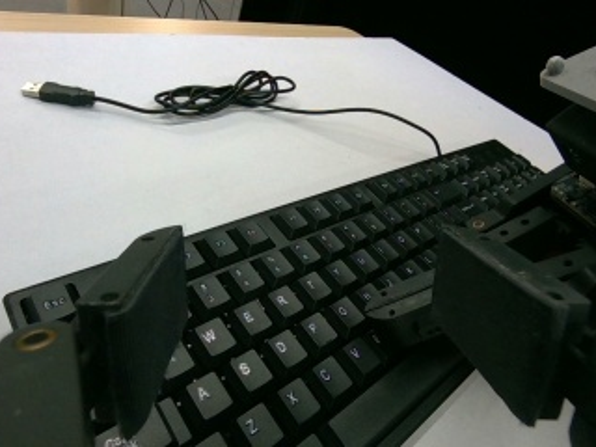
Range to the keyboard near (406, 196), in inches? 11.1 in
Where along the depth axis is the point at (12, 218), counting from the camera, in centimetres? 19.4 cm
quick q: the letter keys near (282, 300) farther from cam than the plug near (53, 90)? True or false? False
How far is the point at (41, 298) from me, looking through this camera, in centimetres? 14.8 cm
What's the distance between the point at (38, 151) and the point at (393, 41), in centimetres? 57.3 cm
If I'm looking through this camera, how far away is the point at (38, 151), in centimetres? 23.4 cm
